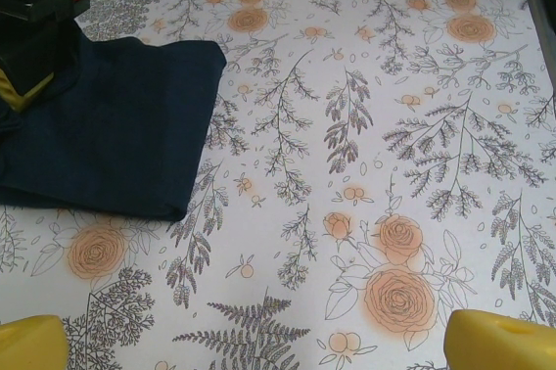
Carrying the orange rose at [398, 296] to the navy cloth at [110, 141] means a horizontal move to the left in the frame.
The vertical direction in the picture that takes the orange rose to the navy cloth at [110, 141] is up.
